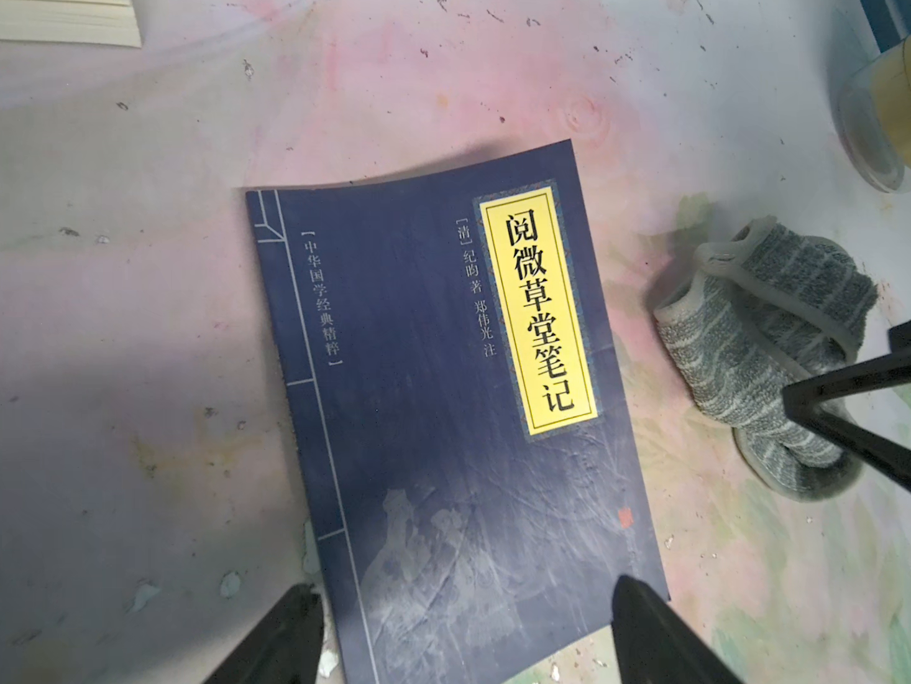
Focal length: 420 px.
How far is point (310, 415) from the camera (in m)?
0.14
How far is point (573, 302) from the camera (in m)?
0.17
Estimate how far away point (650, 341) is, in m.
0.22
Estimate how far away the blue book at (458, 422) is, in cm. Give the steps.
Actual size ≈ 12.8 cm
Edge pixels: (298, 458), (622, 387)
Size in the image = √((622 − 298)² + (458 − 387)²) = 332 px
Distance from the camera = focal length × actual size / size in the image = 420 × 12.8 / 332 = 16.2 cm
